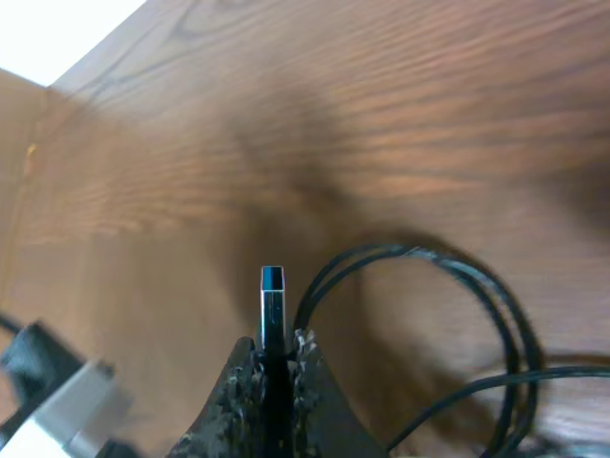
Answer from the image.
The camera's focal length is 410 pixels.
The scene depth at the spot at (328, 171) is 30 cm.
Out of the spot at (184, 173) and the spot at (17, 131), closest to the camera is the spot at (184, 173).
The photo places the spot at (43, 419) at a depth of 12 cm.
